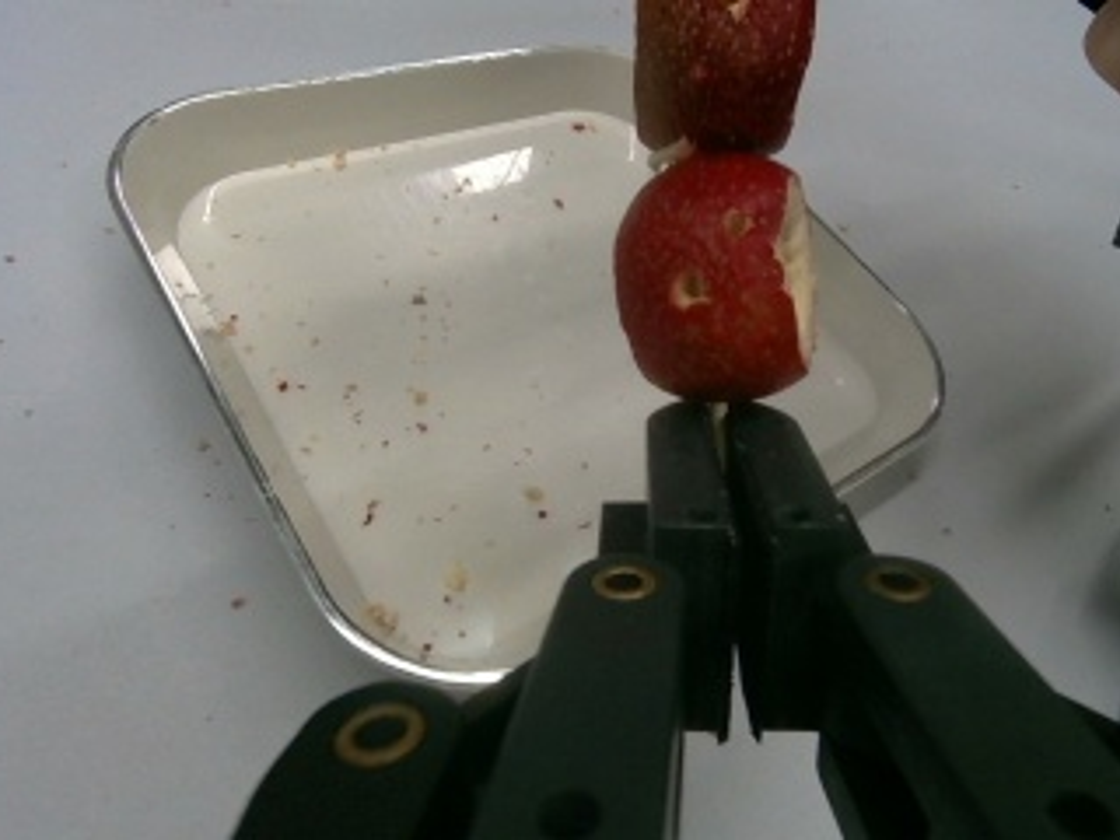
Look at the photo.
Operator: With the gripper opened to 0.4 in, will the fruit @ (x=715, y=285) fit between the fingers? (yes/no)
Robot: no
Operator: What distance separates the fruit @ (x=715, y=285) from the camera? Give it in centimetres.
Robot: 8.8 cm
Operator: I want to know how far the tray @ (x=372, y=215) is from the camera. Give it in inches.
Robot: 7.3 in
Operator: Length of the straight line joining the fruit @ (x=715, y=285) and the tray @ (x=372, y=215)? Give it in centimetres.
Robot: 12.6 cm
